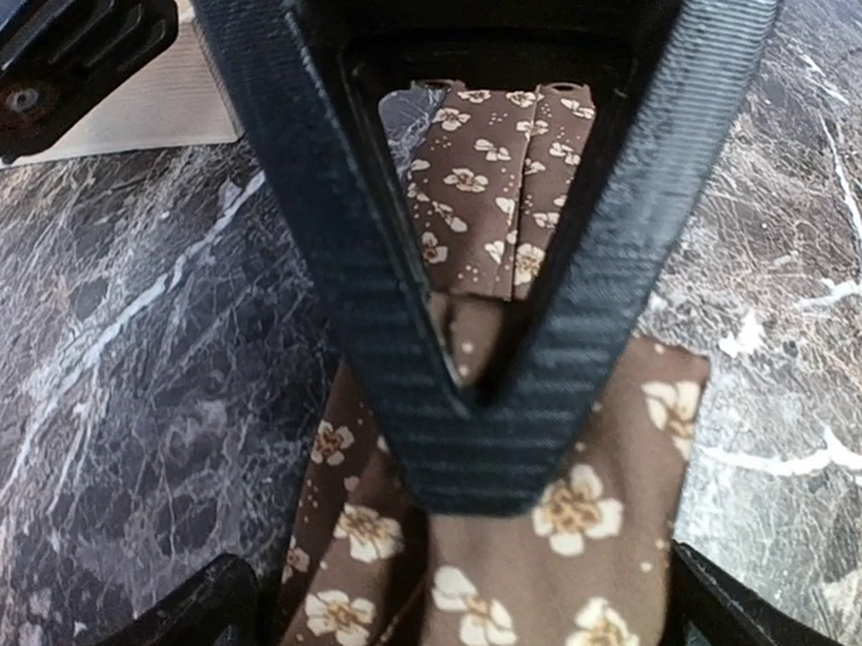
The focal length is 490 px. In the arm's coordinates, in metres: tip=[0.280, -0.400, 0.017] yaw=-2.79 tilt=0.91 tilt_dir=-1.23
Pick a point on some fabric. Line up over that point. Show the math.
Fabric: at (388, 582)
Where the gripper would land: (456, 583)
Error right in the image ≈ -0.010 m
Error up in the image ≈ 0.001 m
Image right, in the arm's axes = (cos(yaw), sin(yaw)) = (cos(-2.79), sin(-2.79)) = (-0.939, -0.344)
Image up, in the arm's axes = (-sin(yaw), cos(yaw)) = (0.344, -0.939)
Move = error right × image right + error up × image up = -0.010 × (-0.939, -0.344) + 0.001 × (0.344, -0.939) = (0.010, 0.003) m
New position = tip + move = (0.280, -0.400) + (0.010, 0.003) = (0.290, -0.397) m
Length of the move = √(0.010² + 0.003²) = 0.010 m
Lined up before the move (within 0.02 m)? 0.010 < 0.02, so yes
